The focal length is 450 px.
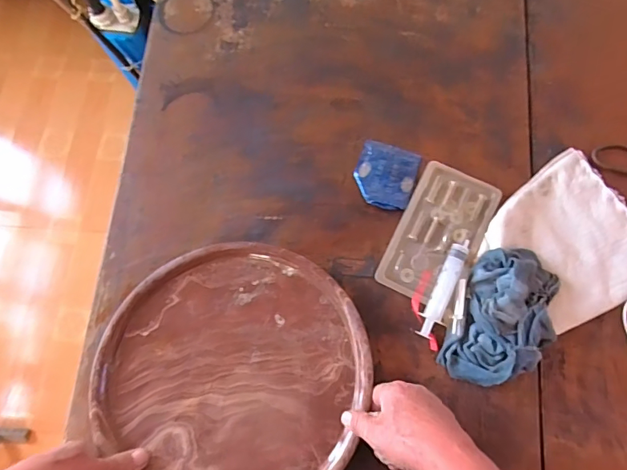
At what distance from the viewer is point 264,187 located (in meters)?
0.606

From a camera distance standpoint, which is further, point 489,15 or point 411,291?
point 489,15

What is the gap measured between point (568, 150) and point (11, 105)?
183.2 cm

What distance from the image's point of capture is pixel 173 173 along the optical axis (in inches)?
24.12

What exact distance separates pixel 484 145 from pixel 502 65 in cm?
12.8

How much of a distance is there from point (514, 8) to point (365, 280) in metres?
0.464

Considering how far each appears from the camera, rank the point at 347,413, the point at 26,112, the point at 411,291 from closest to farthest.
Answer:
the point at 347,413 < the point at 411,291 < the point at 26,112

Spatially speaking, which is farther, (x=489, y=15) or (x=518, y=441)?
(x=489, y=15)

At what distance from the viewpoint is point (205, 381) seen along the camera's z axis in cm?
51.9

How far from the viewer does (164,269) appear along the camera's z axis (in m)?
0.547

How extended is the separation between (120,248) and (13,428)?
111.0 cm

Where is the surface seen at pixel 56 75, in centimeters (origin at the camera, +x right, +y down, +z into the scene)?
(-91.9, -57.6, 170.5)

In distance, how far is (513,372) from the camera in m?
0.476

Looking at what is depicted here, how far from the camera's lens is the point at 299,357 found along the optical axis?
52.2 centimetres

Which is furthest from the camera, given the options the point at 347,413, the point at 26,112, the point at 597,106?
the point at 26,112

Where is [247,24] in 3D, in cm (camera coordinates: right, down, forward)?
(-9.6, -31.1, 67.7)

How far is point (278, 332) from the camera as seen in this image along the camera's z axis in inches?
20.91

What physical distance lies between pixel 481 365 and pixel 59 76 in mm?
1779

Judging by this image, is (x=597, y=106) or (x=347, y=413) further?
(x=597, y=106)

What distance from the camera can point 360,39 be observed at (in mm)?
653

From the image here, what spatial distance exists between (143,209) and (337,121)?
0.282m

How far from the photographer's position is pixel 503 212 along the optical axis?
541mm

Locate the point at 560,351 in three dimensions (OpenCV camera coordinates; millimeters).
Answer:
(294, 139, 515)
